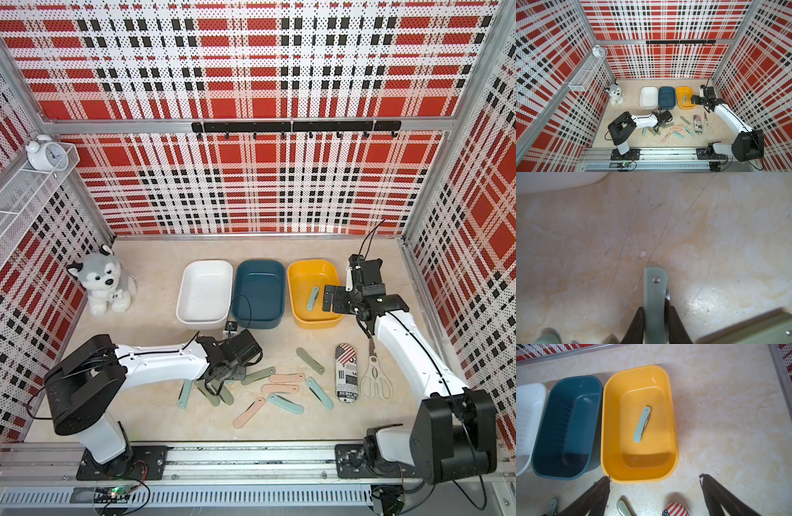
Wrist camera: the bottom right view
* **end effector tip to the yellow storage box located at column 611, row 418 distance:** 21.1 centimeters
